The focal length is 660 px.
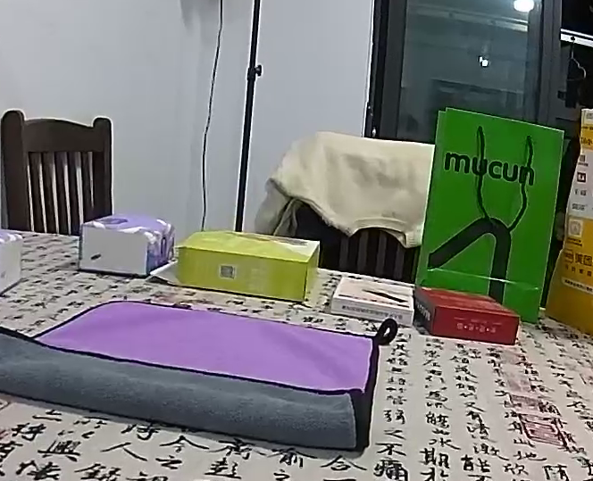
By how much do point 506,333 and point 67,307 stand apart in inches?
19.80

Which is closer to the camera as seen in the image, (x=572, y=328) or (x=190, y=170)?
(x=572, y=328)

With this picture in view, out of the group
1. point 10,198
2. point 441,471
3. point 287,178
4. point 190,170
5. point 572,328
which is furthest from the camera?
point 190,170

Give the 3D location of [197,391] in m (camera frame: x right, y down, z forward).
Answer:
(-0.066, 0.101, 0.435)

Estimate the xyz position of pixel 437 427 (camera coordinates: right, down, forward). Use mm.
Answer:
(107, 135, 472)

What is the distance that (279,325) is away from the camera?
2.230ft

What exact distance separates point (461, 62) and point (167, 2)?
1105 millimetres

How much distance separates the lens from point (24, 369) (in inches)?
17.14

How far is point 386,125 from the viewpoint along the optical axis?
96.03 inches

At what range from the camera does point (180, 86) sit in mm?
2184

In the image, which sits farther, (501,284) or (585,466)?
(501,284)

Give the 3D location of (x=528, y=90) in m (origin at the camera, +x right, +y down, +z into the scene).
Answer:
(0.881, -0.589, 2.372)

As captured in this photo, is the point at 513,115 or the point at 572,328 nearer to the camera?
the point at 572,328

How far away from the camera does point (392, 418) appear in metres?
0.481

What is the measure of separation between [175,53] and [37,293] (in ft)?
5.119

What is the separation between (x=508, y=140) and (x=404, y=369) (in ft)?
1.402

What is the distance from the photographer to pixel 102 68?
167.2 cm

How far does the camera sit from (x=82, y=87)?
62.53 inches

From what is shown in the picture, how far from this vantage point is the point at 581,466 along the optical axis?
0.427 metres

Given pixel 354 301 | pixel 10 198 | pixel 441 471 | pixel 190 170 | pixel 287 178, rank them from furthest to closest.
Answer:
pixel 190 170
pixel 287 178
pixel 10 198
pixel 354 301
pixel 441 471

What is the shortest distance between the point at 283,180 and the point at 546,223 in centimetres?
96.9

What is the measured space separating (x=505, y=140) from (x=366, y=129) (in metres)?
1.573

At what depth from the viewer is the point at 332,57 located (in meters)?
2.346
